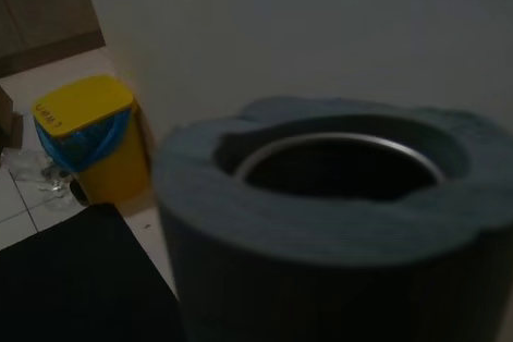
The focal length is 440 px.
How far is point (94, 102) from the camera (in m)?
1.04
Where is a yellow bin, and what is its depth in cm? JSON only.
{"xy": [73, 112], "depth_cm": 102.4}
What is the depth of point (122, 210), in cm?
113.3
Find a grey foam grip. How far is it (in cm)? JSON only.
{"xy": [342, 317], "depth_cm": 9.8}
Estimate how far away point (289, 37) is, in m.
0.48
